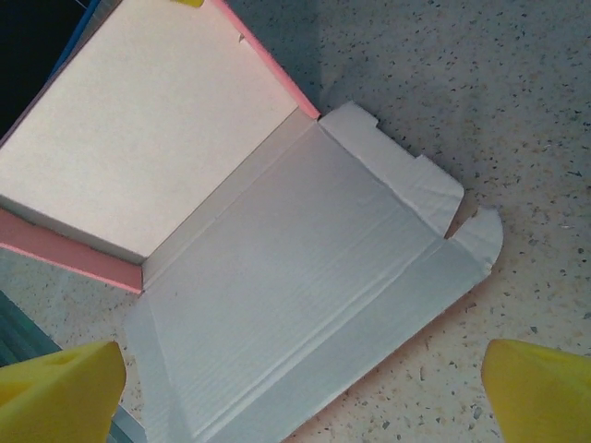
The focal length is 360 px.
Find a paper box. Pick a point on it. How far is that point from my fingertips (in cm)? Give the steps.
Where the fingertips would meet: pixel (302, 359), depth ≈ 9.3 cm
Paper box: pixel (283, 230), depth ≈ 24.4 cm
Ahead = object depth - fingertip depth = 24.4 - 9.3 = 15.1 cm
Right of the fingertips ≈ -1.0 cm
Down from the fingertips ≈ -3.1 cm
Straight-line distance = √(ahead² + right² + down²) = √(15.1² + (-1.0)² + (-3.1)²) = 15.4 cm
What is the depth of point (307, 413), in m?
0.19
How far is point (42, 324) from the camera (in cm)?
35.3
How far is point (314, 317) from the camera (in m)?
0.21
